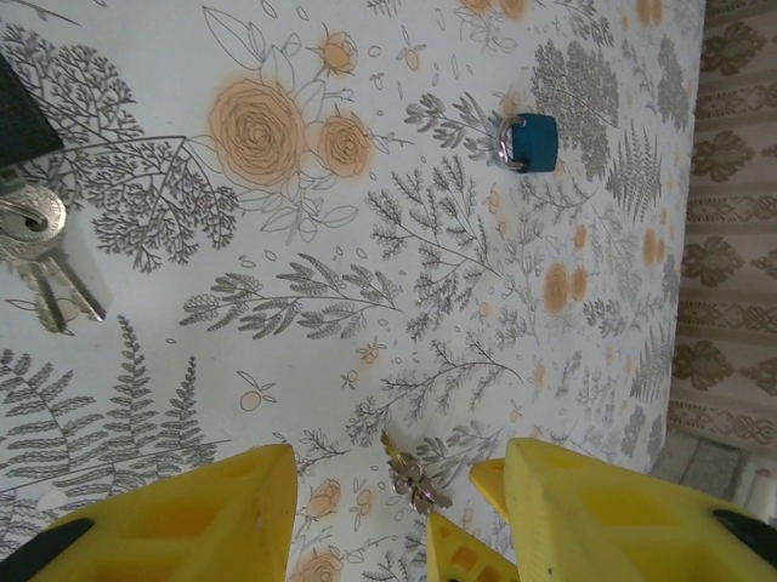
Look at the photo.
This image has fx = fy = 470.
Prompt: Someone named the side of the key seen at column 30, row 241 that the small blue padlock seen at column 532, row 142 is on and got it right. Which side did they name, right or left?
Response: right

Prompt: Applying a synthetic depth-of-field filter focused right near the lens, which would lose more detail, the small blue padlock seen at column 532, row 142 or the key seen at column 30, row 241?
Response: the small blue padlock

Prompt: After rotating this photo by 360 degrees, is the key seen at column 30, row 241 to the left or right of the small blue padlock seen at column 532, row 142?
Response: left

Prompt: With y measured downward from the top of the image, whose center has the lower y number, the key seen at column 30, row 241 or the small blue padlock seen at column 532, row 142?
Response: the small blue padlock

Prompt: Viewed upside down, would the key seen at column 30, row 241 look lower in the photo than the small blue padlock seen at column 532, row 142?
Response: no

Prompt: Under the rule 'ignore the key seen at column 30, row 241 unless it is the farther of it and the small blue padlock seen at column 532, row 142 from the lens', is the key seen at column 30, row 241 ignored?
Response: yes

